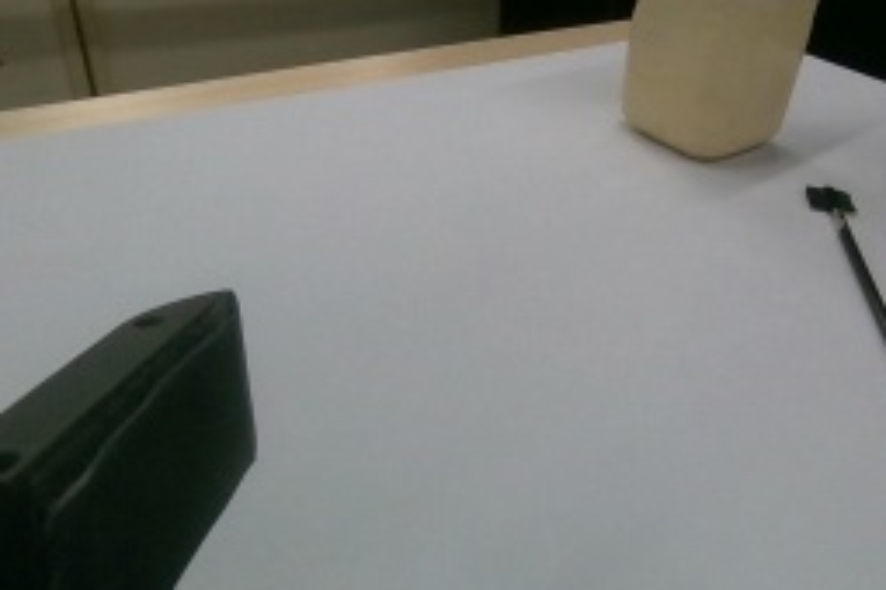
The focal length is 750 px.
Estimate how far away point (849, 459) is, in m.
0.251
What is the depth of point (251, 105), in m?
0.445
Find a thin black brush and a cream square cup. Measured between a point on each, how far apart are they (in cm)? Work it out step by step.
Thin black brush: pixel (866, 275), depth ≈ 34.4 cm
Cream square cup: pixel (717, 46), depth ≈ 40.0 cm
Gap in the image plane ≈ 13.3 cm
Depth gap = 40.0 - 34.4 = 5.6 cm
Total distance = √(gap in the image plane² + depth gap²) = √(13.3² + 5.6²) = 14.4 cm
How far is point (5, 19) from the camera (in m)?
1.238
